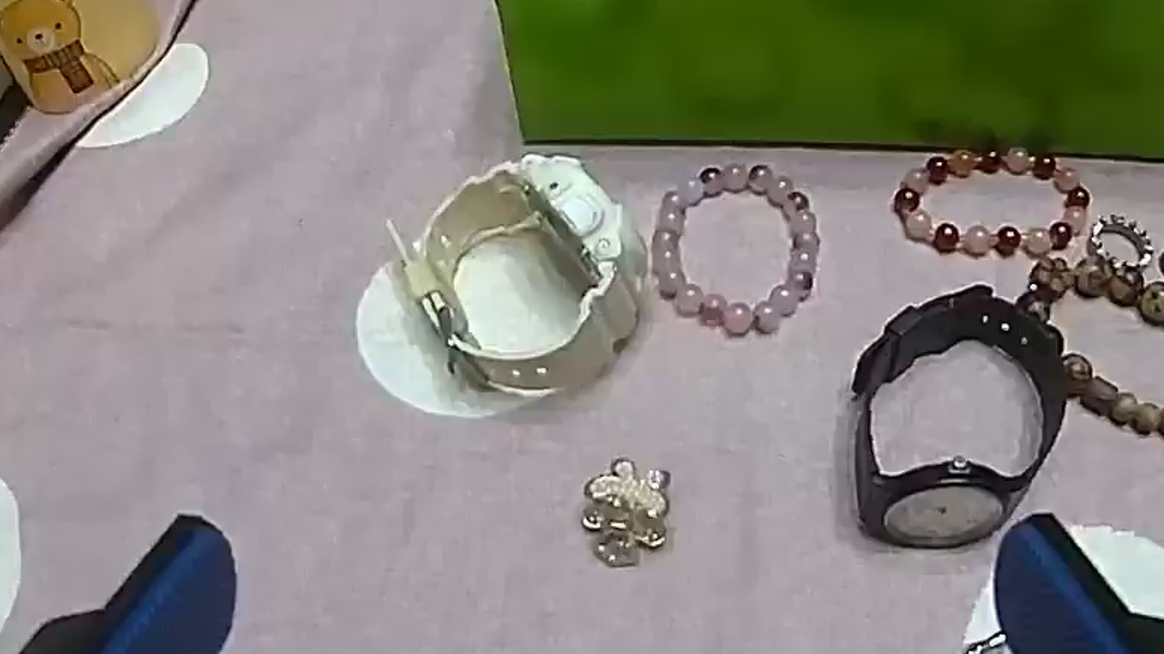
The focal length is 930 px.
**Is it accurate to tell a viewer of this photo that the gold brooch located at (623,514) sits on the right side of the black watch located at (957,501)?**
no

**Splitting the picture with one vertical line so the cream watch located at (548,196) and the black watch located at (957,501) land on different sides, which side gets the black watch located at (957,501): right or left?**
right

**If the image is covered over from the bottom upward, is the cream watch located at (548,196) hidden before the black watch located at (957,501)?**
no

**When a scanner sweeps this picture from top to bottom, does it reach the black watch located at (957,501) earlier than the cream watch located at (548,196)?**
no

